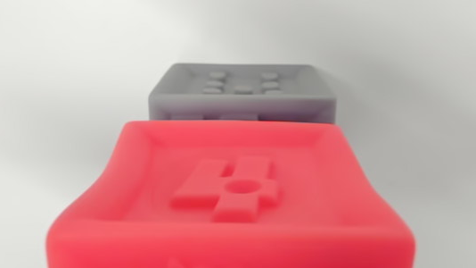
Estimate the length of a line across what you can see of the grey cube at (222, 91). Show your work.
Physical span ≈ 5.4 cm
Edge pixels: (152, 90), (333, 94)
Apparent span = √((333 − 152)² + (94 − 90)²) = 181 px
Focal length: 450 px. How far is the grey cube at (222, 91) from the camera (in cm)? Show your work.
Distance from the camera = focal length × physical span ÷ apparent span = 450 × 5.4 ÷ 181 = 13.4 cm
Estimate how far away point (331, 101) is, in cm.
13.2
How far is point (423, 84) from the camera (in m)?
0.182
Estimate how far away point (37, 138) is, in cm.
18.9
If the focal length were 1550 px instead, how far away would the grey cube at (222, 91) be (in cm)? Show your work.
Distance from the camera = focal length × physical span ÷ apparent span = 1550 × 5.4 ÷ 181 = 46.2 cm
